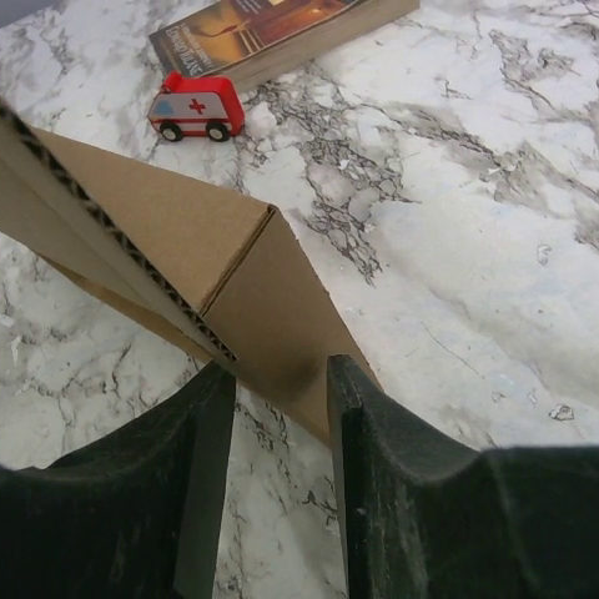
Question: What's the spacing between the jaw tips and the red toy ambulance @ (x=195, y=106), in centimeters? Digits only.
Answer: 24.0

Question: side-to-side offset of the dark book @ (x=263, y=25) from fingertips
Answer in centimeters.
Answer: 1.9 left

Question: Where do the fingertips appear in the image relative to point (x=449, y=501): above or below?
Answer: above

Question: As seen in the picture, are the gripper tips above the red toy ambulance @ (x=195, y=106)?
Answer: no

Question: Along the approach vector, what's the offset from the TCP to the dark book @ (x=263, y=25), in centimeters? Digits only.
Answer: 32.6

